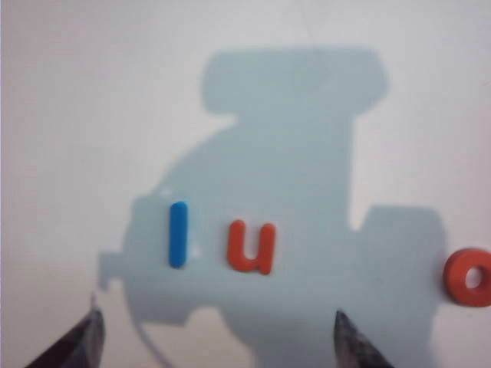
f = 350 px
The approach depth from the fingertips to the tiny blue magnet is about 0.069 m.
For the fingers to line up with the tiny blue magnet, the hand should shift 0.027 m left.
